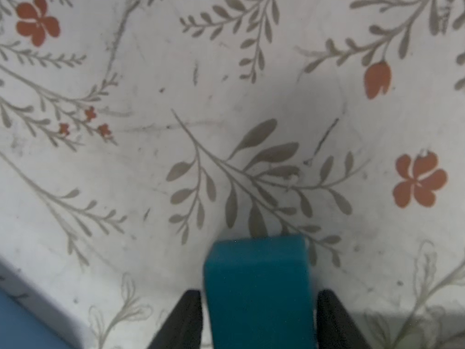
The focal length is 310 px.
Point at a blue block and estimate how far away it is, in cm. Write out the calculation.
Pixel: (258, 294)
Opposite edges: (211, 328), (313, 320)
Span in the image = √((313 − 211)² + (328 − 320)²) = 102 px
Real span ≈ 2.7 cm
Distance from the camera = focal length × real span ÷ span in the image = 310 × 2.7 ÷ 102 = 8.2 cm
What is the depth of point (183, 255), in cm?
10.2
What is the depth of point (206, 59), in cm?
9.6
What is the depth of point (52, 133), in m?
0.101
